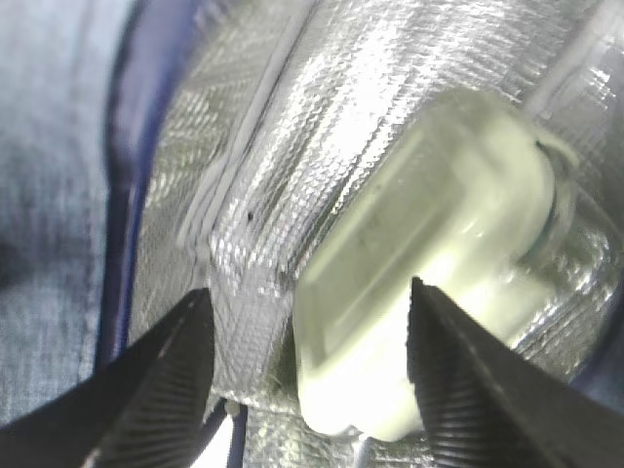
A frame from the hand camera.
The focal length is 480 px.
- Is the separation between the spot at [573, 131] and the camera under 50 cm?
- yes
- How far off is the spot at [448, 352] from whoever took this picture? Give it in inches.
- 3.6 in
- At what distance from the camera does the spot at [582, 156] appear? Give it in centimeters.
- 21.2 cm
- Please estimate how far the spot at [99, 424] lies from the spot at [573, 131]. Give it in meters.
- 0.217 m
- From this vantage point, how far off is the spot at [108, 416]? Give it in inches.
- 2.6 in
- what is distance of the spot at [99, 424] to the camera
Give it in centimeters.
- 6.5 cm
